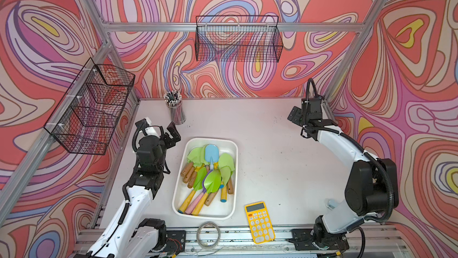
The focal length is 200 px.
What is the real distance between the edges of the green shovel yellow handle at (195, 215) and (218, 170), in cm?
19.7
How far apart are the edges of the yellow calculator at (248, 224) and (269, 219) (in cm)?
8.6
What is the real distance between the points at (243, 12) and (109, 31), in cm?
61.9
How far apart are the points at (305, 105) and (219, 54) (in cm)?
54.0
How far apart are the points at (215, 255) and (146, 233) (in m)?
0.28
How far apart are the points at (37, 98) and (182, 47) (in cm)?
61.9
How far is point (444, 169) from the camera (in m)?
0.60
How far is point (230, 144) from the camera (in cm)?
95.3
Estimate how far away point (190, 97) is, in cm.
126.8
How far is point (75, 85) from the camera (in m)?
0.75
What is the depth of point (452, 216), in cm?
57.7
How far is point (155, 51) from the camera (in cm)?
102.3
